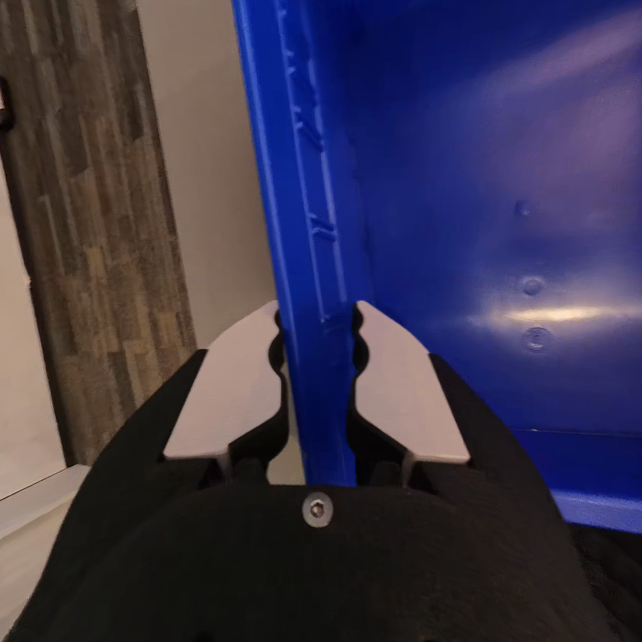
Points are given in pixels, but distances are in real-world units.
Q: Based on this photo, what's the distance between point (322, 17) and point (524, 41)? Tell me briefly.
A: 10.9cm
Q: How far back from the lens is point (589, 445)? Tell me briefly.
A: Approximately 14.3cm.
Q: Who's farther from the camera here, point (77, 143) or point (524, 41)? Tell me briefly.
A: Point (77, 143) lies farther out.
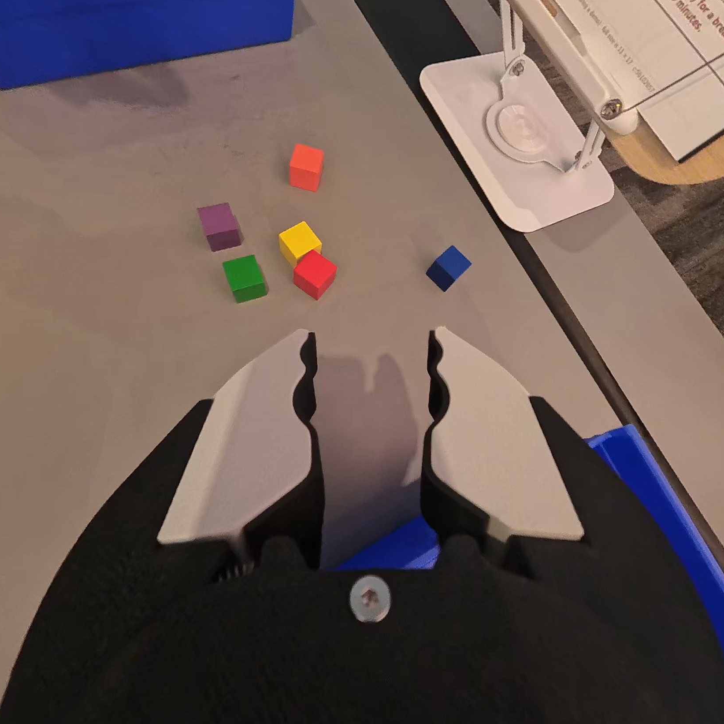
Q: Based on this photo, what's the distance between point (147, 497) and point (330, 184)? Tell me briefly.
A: 32.9cm
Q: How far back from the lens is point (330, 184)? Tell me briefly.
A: Approximately 33.5cm.
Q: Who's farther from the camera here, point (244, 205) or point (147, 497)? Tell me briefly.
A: Point (244, 205) lies farther out.
